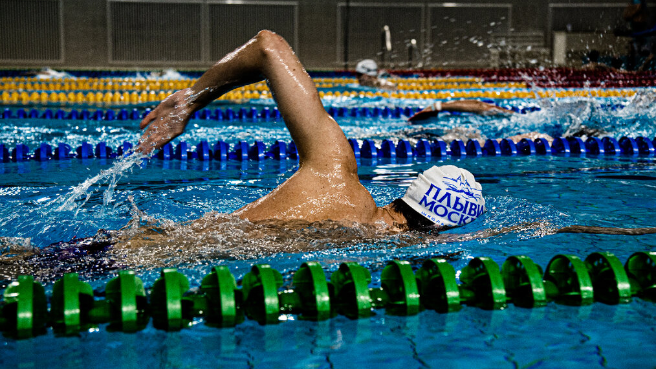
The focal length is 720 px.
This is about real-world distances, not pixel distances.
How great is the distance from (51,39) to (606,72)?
41.3 ft

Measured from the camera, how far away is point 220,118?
25.6 ft

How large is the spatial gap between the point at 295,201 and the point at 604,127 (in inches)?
194

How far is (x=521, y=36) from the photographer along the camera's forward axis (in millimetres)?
18338

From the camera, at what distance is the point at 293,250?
2.59 metres

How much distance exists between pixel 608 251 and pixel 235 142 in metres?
3.98

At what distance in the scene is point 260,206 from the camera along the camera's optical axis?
266 cm

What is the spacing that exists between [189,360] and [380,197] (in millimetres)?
2312

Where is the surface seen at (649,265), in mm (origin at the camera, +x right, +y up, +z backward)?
(1077, -270, -2385)

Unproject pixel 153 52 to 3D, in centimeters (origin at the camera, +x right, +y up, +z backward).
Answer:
(-428, 324, -1758)

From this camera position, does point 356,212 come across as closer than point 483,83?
Yes

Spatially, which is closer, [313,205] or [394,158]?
[313,205]

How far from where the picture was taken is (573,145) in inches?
227

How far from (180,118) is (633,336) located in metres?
1.67

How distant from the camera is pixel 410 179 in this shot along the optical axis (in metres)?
4.69

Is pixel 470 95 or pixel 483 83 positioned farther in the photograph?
pixel 483 83

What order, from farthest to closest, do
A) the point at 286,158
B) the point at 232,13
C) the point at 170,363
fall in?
1. the point at 232,13
2. the point at 286,158
3. the point at 170,363

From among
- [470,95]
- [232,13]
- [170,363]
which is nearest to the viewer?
[170,363]

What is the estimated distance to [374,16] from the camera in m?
18.1

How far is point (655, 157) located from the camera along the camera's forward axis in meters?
5.55

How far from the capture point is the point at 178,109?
8.66 ft

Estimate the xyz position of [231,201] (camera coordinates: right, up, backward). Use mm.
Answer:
(-509, -90, -3791)

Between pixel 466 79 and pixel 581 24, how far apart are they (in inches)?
285
